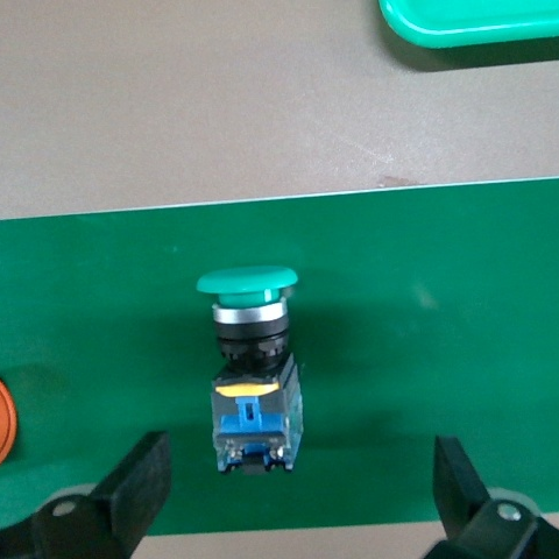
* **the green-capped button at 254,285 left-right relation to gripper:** Left.
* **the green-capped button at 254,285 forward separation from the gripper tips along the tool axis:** 1.2 centimetres.
